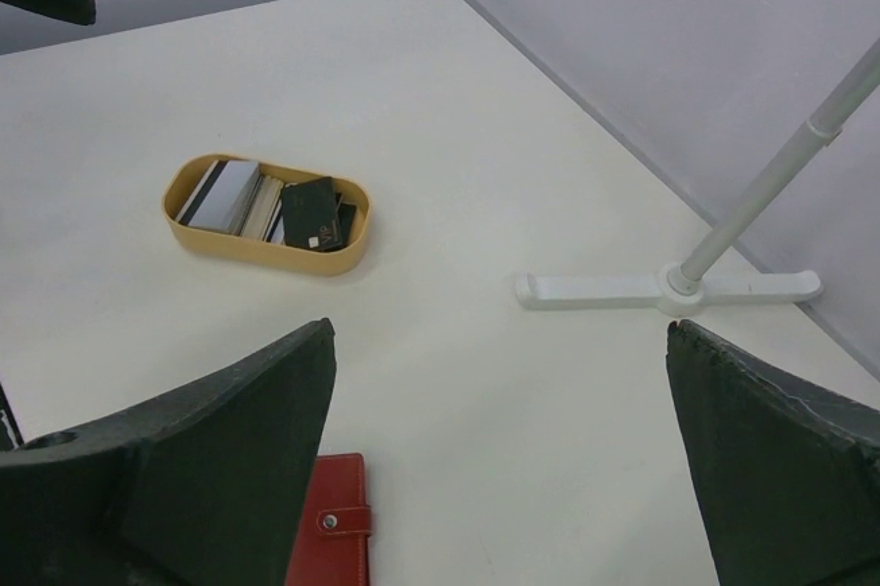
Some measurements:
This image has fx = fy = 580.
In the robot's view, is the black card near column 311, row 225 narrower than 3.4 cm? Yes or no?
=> No
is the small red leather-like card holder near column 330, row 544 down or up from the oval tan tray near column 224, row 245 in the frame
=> Down
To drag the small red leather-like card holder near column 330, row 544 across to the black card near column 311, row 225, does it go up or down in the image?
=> Up
